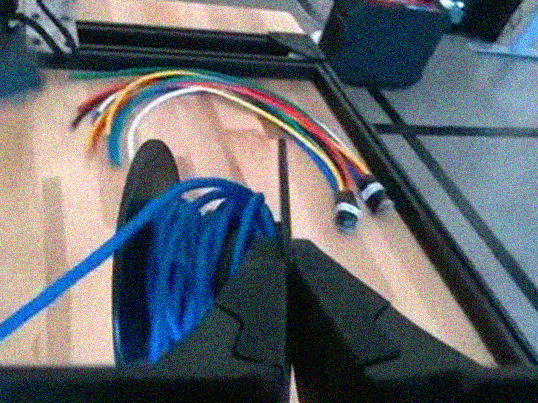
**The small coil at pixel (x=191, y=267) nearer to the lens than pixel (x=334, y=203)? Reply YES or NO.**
YES

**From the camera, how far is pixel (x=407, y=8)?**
211.3 centimetres.

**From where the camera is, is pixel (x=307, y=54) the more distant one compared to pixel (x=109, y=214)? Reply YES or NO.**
YES

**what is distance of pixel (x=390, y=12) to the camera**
Depth: 209.1 centimetres.

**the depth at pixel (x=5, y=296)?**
32.6 centimetres or so.

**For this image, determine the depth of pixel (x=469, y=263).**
That's 44.0 centimetres.

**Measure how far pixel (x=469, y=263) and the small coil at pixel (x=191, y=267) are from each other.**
Roughly 36.8 centimetres in a straight line.

